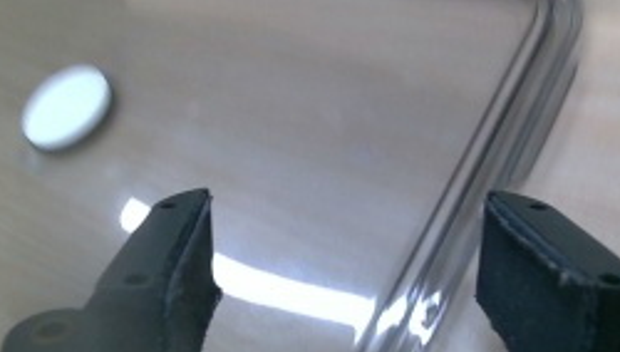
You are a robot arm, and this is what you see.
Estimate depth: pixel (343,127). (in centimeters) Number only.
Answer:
15.9
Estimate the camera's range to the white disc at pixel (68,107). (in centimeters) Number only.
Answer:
19.9
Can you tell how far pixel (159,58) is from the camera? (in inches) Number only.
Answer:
8.0
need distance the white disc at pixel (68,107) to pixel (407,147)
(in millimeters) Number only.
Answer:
128
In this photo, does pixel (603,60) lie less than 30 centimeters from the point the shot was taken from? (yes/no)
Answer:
Yes.
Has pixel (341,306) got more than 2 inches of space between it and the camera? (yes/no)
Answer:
Yes.
